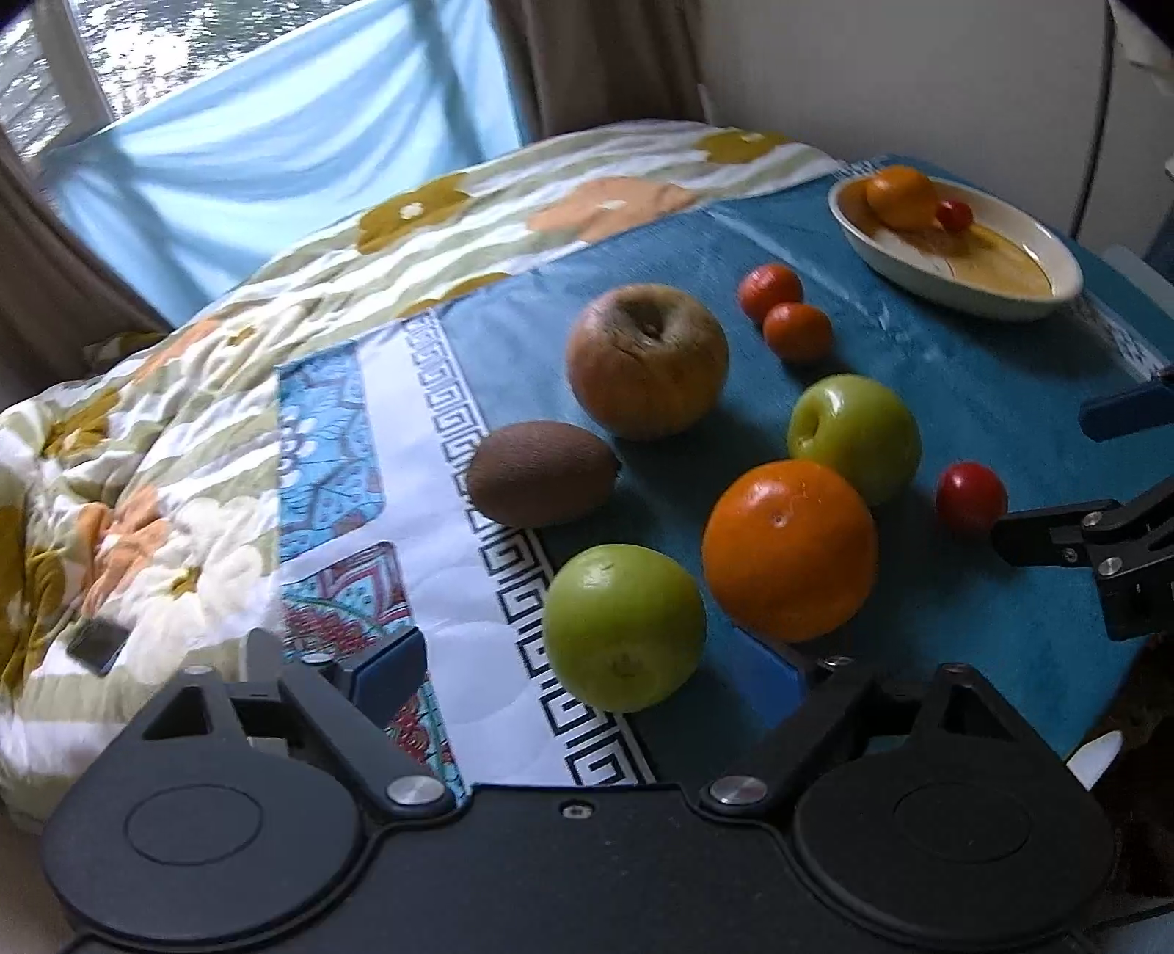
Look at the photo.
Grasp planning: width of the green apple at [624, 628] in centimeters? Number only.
5.0

